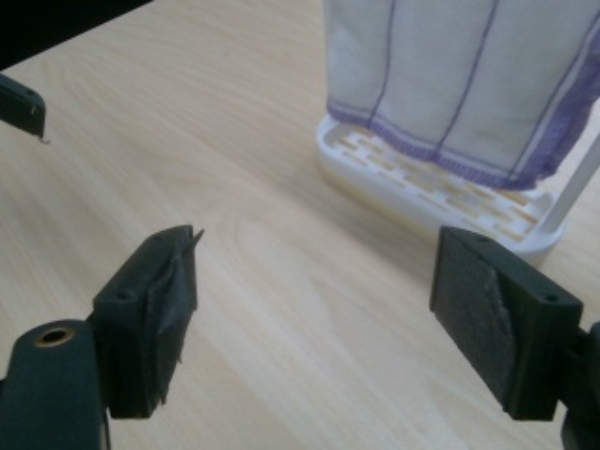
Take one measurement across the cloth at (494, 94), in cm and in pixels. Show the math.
Physical size ≈ 12.0 cm
Edge pixels: (329, 94), (599, 94)
Size in the image = 599 − 329 = 270 px
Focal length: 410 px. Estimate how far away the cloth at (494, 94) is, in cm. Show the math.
Depth = focal length × physical size / size in the image = 410 × 12.0 / 270 = 18.2 cm
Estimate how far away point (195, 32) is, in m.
0.46
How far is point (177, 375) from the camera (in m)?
0.22
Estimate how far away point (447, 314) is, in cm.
9.6
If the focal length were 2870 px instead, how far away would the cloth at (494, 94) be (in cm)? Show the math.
Depth = focal length × physical size / size in the image = 2870 × 12.0 / 270 = 127.6 cm
